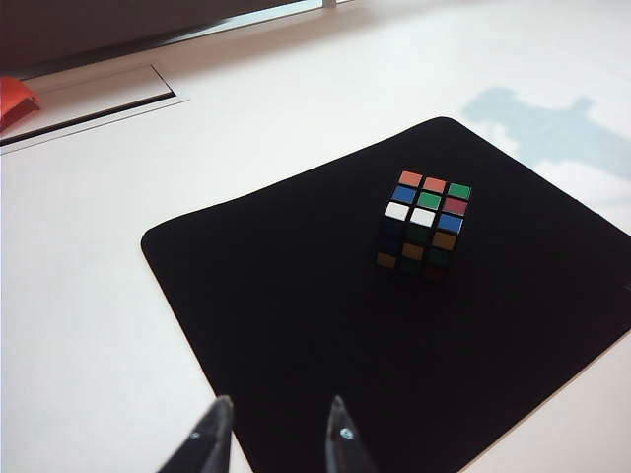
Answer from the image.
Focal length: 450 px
**Question:** what is distance of the cube at (425, 224) to the camera
Answer in m. No need to be exact. Digits only.
**Answer:** 0.33

**Question:** Does the gap between the lens and the spot at (488, 46) exceed 0.5 meters?
**Answer:** Yes

**Question:** is the camera less than 0.62 meters away from the spot at (586, 411)
**Answer:** Yes

**Question:** I'd like to know the distance between the spot at (488, 46) and the cube at (425, 224). Answer in m. No need to be exact. Digits only.
**Answer:** 0.46

**Question:** Of the spot at (468, 62) and the spot at (328, 193), which one is farther from the camera?
**Answer:** spot at (468, 62)

